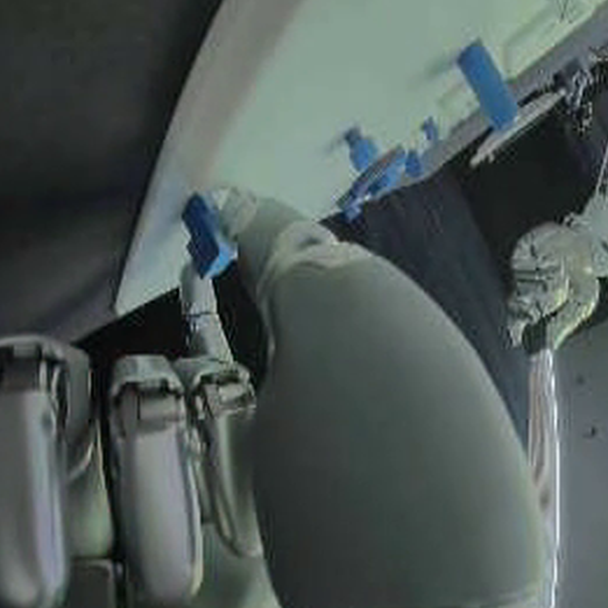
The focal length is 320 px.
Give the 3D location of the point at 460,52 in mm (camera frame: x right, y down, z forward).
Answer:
(75, -96, 123)

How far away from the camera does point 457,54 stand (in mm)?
125

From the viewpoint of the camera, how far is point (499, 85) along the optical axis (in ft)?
0.393

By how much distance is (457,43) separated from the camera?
0.370 feet

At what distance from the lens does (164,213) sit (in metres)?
0.114

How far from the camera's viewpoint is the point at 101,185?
82mm

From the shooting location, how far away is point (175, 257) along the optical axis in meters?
0.164

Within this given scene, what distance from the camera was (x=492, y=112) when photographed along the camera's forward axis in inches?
4.93

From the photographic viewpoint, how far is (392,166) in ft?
0.891

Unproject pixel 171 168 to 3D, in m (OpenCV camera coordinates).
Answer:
(-0.043, -0.036, 0.094)

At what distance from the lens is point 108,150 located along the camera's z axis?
73 millimetres
